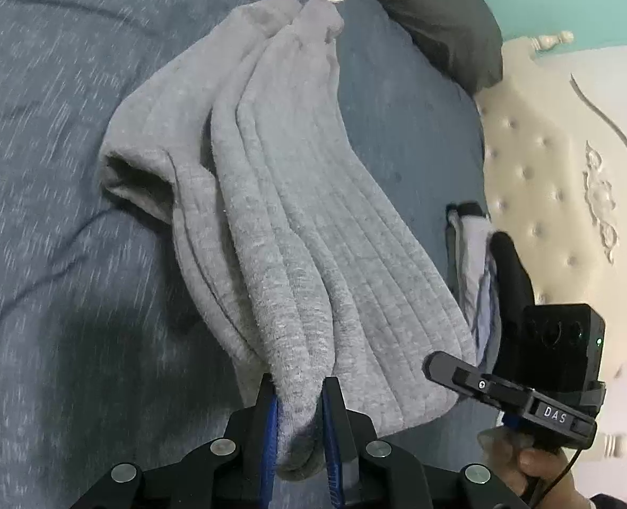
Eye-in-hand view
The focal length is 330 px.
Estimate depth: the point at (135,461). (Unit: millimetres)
169mm.
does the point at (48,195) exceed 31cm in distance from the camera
No.
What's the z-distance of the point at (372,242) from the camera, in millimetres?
202mm.
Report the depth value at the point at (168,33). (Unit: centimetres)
24cm.
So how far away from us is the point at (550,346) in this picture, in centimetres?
21cm.
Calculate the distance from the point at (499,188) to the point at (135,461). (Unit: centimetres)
108cm.
